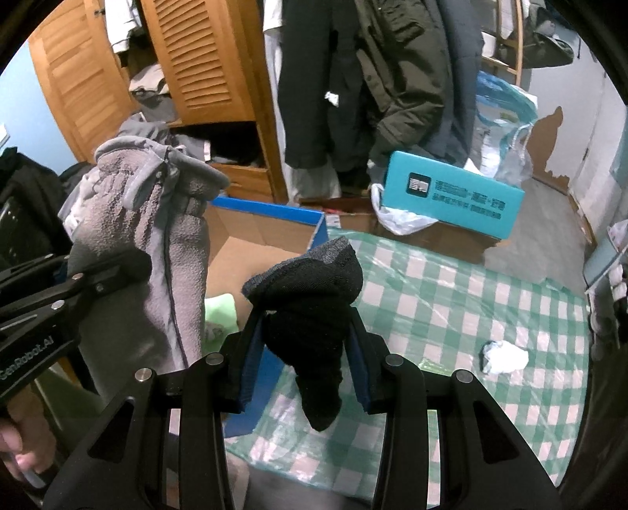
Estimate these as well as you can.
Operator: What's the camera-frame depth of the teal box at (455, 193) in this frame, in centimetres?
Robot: Around 45 centimetres.
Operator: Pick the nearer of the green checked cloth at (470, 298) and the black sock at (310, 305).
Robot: The black sock.
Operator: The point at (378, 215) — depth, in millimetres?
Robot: Around 552 millimetres.
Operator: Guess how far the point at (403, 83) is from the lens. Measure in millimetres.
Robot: Around 384 millimetres.
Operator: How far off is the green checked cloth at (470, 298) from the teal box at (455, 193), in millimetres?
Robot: Around 243 millimetres.
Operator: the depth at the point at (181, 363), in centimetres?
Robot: Around 12 centimetres.
